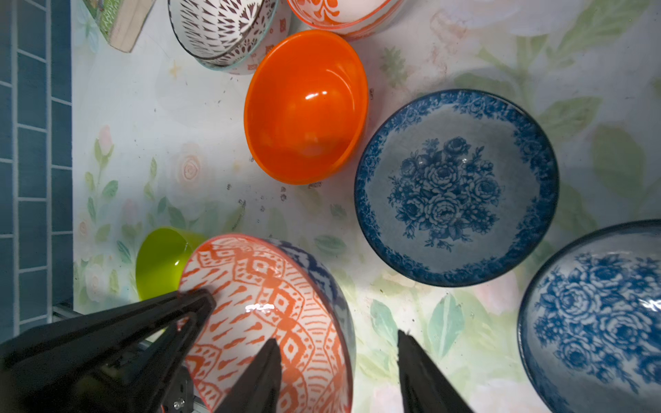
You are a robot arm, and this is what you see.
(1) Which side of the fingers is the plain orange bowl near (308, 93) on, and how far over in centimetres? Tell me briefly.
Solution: I'd say 2.6 cm left.
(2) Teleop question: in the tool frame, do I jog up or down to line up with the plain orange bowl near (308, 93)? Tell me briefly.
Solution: Move the gripper up.
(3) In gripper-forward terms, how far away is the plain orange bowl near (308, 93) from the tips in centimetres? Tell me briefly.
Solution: Looks like 18.2 cm.
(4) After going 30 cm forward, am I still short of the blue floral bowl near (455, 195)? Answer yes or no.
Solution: No
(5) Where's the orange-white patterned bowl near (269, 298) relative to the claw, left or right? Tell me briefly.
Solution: Easy: left.
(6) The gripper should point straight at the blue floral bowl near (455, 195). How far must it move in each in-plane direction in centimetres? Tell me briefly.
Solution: Shift it 9.6 cm right and 1.7 cm up.
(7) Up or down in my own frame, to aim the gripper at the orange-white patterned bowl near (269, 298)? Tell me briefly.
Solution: Move the gripper down.
